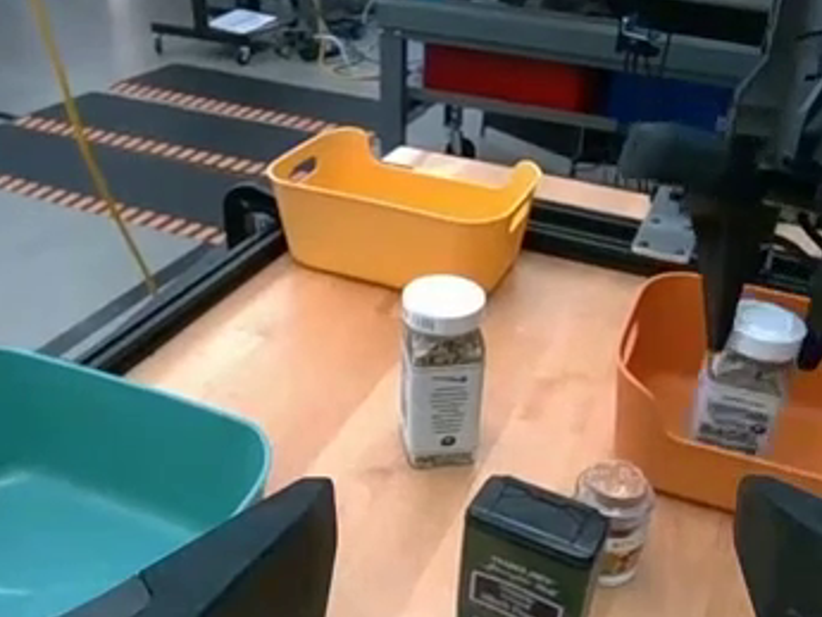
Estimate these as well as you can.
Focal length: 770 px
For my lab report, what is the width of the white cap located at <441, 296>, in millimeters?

43 millimeters

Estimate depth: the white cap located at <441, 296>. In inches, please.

16.3 inches

